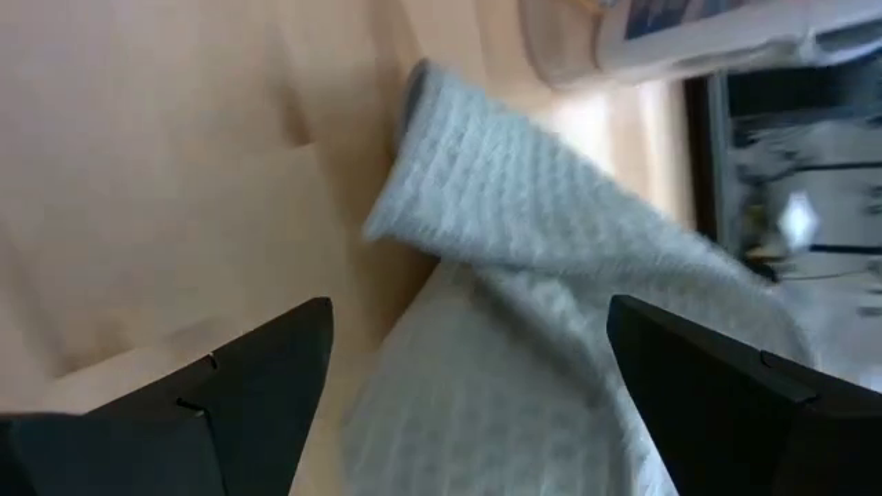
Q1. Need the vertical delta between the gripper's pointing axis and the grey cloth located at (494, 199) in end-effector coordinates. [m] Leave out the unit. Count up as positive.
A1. +0.019

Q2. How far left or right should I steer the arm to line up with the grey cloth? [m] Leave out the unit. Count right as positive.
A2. +0.007

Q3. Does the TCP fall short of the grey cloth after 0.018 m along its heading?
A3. yes

